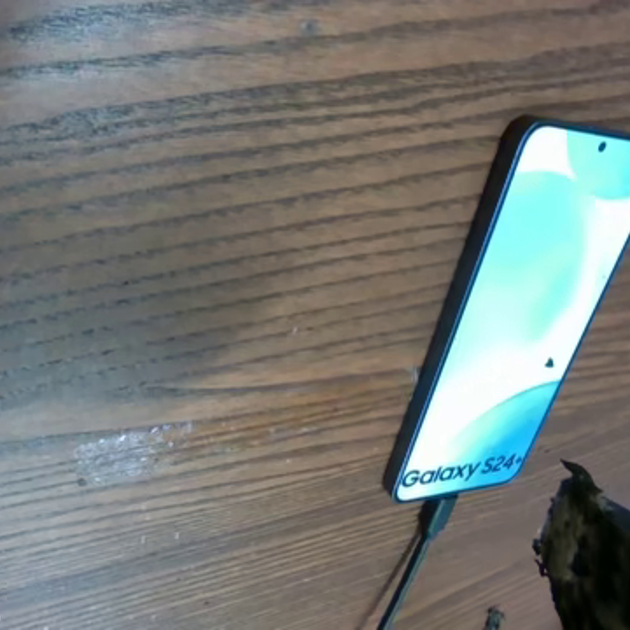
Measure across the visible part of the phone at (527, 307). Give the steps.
Real size ≈ 15.4 cm
Endpoints: (462, 490), (591, 129)
Size in pixels = sqrt((591 - 462)^2 + (490 - 129)^2) = 383 px
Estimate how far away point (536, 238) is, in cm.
19.7
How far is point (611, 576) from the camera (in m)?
0.07
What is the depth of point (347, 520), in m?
0.24
